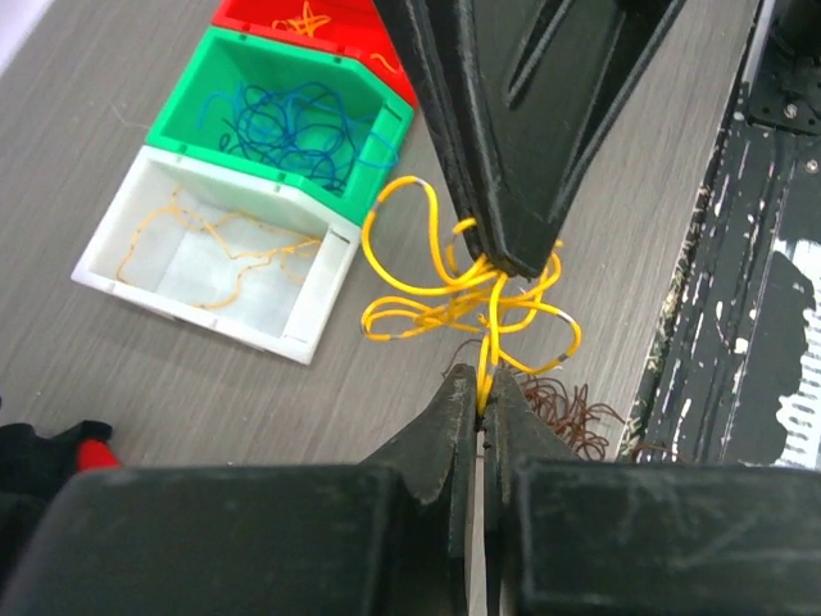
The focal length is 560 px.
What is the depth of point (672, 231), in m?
0.477
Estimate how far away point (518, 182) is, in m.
0.116
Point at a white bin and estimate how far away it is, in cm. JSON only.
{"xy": [178, 275], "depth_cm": 49.0}
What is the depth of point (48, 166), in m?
0.534
